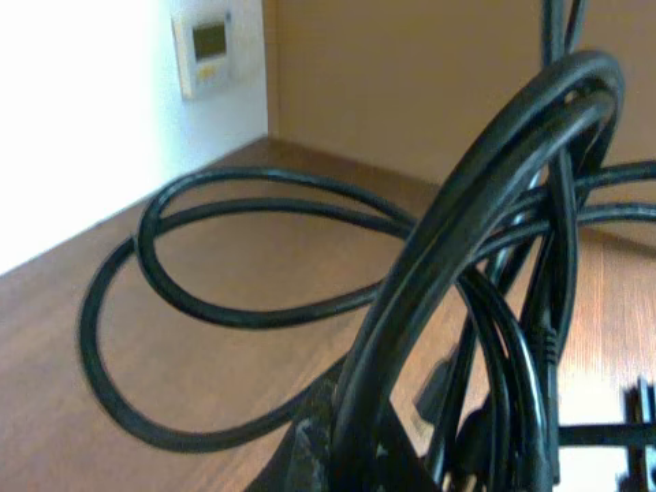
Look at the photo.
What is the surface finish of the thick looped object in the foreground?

Smooth and slightly glossy

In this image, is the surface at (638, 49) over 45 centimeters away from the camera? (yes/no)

yes

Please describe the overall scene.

A tangled bundle of black cables fills the foreground, with long loops extending to the left and some strands to the right. Behind it are a brown floor, a tan vertical surface and a bright white wall. A small white device with a dark display is mounted on the white wall.

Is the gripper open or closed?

It cannot be determined clearly, because the view of the gripper is obscured.

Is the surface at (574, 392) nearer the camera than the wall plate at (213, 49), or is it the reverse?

the surface at (574, 392)

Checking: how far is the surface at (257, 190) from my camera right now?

79.8 centimeters

